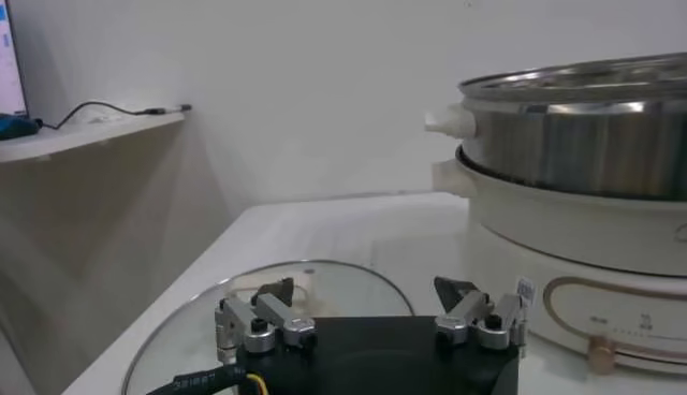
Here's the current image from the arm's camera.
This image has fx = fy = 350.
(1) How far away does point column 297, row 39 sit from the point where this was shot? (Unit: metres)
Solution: about 0.643 m
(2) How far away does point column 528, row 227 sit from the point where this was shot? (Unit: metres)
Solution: about 0.291 m
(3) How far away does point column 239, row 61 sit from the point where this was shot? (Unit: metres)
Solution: about 0.670 m
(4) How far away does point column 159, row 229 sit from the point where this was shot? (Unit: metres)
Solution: about 0.806 m
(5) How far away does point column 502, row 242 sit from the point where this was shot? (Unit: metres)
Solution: about 0.322 m
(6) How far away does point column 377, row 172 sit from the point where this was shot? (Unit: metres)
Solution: about 0.711 m
